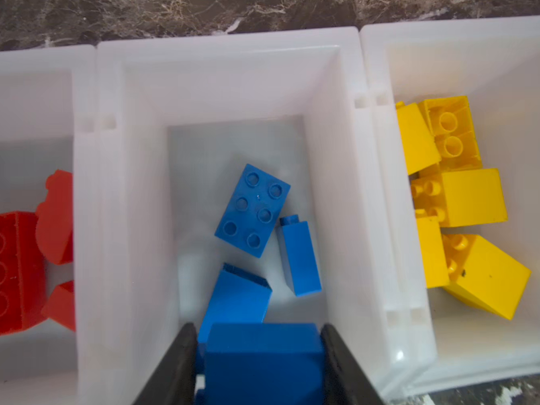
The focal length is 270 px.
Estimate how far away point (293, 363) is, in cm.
7.9
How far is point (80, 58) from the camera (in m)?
0.119
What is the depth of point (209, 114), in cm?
18.1
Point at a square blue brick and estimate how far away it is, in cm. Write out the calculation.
Pixel: (263, 359)
Edge pixels: (205, 375), (323, 375)
Span in pixels = 323 - 205 = 118 px
True span: about 3.4 cm
Depth = focal length * true span / span in pixels = 270 * 3.4 / 118 = 7.8 cm
